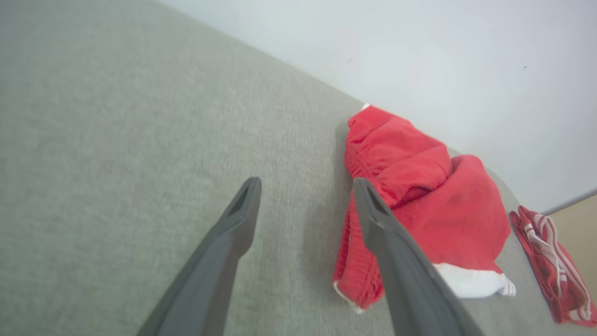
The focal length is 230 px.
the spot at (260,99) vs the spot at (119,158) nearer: spot at (119,158)
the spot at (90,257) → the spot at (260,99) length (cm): 18.9
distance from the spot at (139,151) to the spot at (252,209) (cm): 10.7
